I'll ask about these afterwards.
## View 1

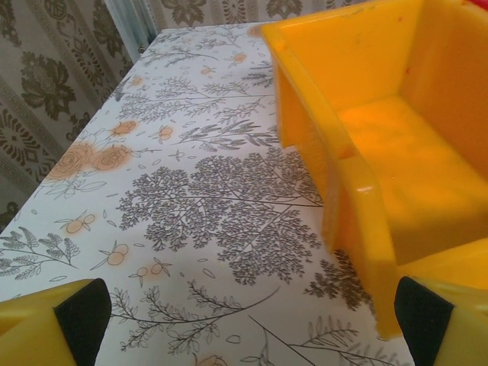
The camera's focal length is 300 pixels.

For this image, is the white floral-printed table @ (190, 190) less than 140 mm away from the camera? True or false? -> False
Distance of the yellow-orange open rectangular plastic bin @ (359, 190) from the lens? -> Approximately 103 mm
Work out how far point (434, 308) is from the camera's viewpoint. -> Approximately 75 mm
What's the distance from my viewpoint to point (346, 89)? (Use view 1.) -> Approximately 230 mm
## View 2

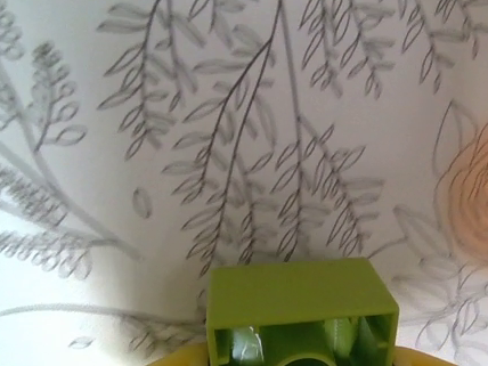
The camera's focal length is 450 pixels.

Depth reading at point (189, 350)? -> Approximately 87 mm
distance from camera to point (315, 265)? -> Approximately 87 mm
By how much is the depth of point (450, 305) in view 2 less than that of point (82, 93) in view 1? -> 264 mm
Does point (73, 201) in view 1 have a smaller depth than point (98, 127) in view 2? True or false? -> False
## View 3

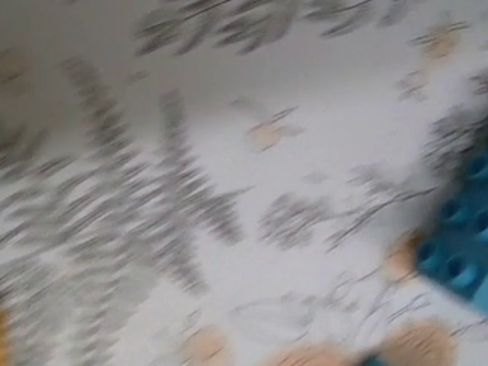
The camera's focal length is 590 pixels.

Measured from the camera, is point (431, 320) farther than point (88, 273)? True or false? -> True
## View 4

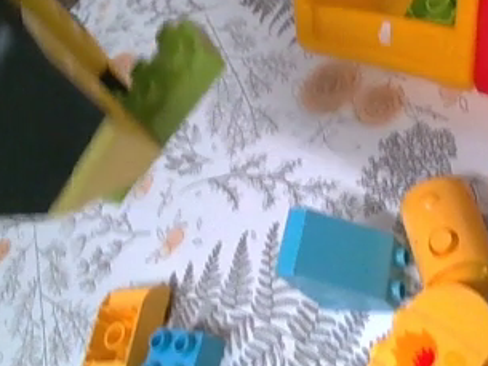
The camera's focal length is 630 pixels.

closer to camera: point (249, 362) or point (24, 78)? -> Point (24, 78)
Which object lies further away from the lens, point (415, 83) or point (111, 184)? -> Point (415, 83)
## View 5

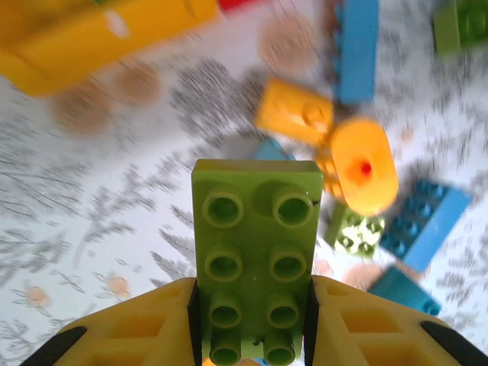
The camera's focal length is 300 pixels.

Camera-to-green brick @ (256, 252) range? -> Approximately 76 mm
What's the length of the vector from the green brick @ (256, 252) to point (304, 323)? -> Approximately 27 mm
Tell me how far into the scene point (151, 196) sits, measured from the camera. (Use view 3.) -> Approximately 170 mm
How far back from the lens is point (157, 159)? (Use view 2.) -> Approximately 86 mm
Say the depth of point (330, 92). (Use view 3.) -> Approximately 178 mm
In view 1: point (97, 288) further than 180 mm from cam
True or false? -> False
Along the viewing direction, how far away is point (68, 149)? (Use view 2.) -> Approximately 84 mm
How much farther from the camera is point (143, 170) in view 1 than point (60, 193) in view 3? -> 75 mm
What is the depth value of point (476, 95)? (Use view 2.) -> Approximately 89 mm
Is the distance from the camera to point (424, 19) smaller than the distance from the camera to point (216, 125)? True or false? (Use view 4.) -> True
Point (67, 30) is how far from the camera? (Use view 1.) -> Approximately 340 mm
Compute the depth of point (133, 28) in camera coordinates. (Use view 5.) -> Approximately 162 mm
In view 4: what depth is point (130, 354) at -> Approximately 330 mm
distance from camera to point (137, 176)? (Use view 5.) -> Approximately 209 mm
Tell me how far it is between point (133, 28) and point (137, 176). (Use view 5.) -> Approximately 94 mm
